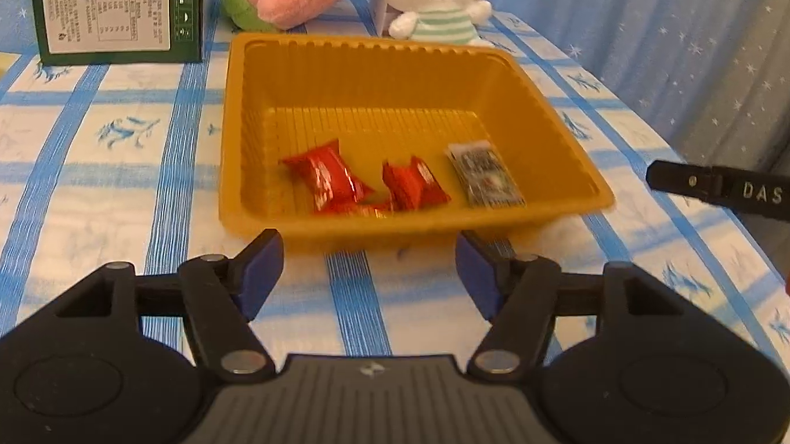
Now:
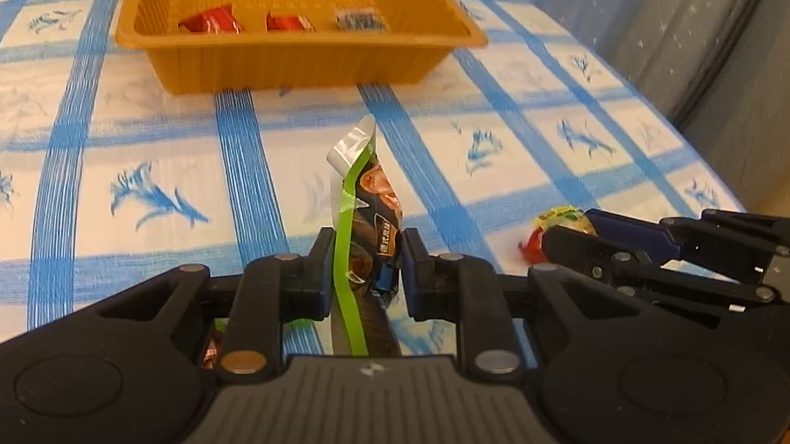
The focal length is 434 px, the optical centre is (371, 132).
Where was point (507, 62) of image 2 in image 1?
[615, 194]
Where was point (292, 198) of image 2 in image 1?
hidden
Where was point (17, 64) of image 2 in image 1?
[88, 190]
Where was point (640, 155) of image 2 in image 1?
[733, 291]
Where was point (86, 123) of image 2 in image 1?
hidden
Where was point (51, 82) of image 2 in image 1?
[133, 222]
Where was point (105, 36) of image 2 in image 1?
[191, 162]
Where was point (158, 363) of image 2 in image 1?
on the gripper
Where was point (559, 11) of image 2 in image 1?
[640, 93]
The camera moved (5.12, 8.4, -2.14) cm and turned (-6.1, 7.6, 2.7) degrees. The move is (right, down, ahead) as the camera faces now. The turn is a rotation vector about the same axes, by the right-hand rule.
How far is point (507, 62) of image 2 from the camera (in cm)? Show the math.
In image 1: (615, 194)
Lens distortion: too large to triangulate
Depth by eye ≈ 44.5 cm
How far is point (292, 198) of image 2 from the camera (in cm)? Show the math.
In image 1: hidden, so can't triangulate
Depth by eye ≈ 25.4 cm
